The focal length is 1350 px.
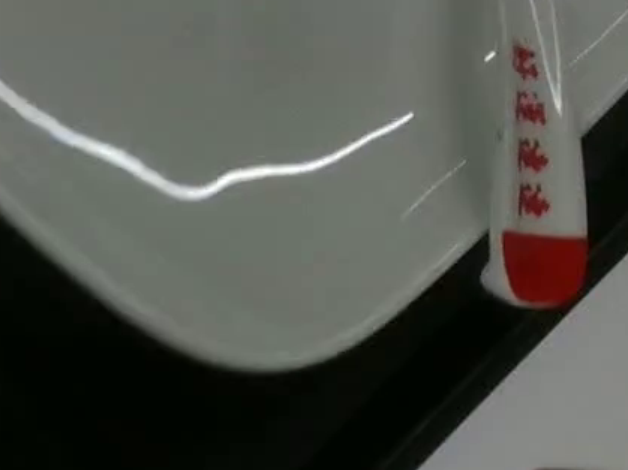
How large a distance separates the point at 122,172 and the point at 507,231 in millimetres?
76

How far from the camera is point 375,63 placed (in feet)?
0.876

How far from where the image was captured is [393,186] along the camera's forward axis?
267 mm

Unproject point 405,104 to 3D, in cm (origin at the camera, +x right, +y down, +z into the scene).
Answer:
(1.7, -2.6, 26.9)

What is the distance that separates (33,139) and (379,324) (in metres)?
0.076

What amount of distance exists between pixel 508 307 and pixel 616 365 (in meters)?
0.030

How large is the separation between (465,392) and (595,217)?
0.157ft

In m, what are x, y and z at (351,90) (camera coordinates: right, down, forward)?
(0.007, -0.028, 0.265)

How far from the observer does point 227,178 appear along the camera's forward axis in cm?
25.2

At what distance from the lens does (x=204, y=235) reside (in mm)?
250

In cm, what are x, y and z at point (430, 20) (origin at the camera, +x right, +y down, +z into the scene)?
(2.3, -4.2, 27.3)

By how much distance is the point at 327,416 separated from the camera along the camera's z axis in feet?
0.853

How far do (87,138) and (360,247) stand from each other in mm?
57

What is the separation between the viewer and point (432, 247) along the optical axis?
269 millimetres

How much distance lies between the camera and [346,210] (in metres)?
0.263

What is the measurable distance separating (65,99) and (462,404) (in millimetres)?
98

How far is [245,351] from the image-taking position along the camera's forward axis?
0.250 meters

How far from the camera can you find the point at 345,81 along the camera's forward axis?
26.4 cm
